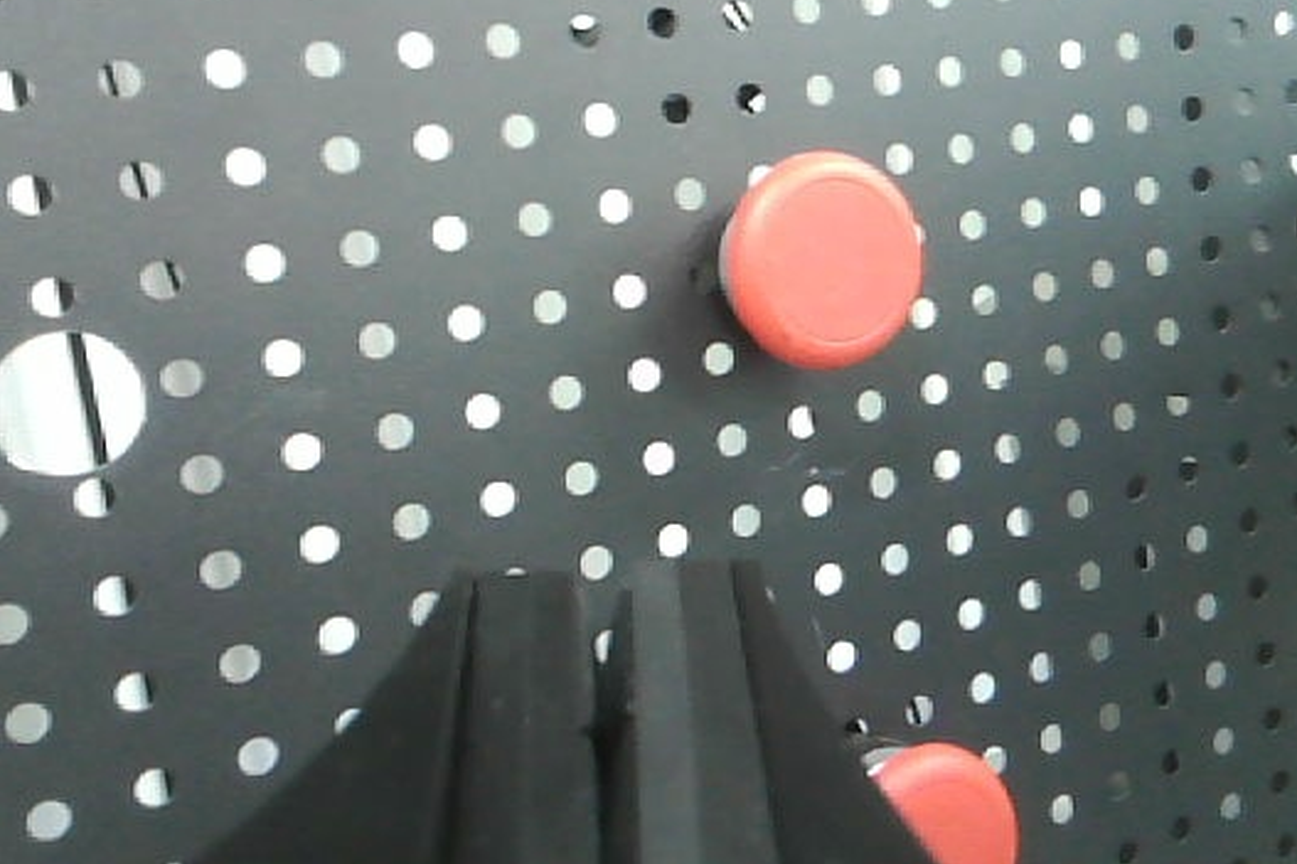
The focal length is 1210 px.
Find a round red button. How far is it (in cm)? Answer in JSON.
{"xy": [823, 257], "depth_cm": 21.7}
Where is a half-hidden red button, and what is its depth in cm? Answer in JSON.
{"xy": [941, 823], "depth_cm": 22.8}
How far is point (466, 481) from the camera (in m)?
0.214
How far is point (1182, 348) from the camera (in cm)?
27.7
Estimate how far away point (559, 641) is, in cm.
9.9
